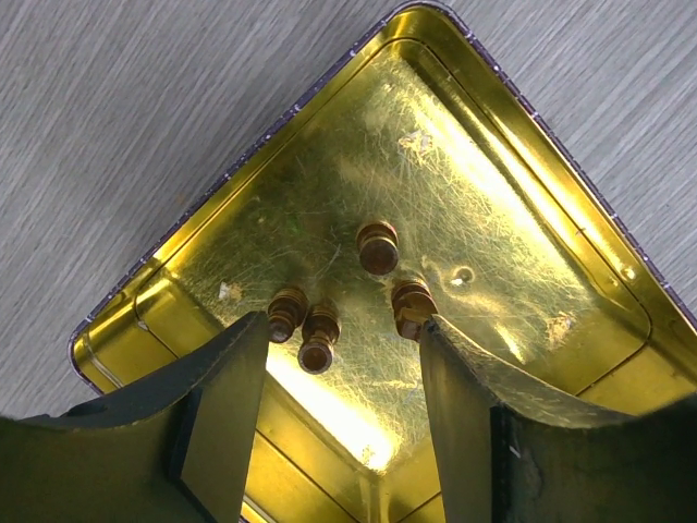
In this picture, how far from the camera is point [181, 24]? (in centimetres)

That's 18.6 centimetres.

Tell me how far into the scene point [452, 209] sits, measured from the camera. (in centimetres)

Point [452, 209] sits about 19.6 centimetres away.

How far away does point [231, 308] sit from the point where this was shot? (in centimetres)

21.1 centimetres, roughly.

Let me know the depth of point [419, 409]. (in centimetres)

Looks like 21.9 centimetres.

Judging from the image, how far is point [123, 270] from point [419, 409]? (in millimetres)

149 millimetres

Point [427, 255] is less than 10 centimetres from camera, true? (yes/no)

No

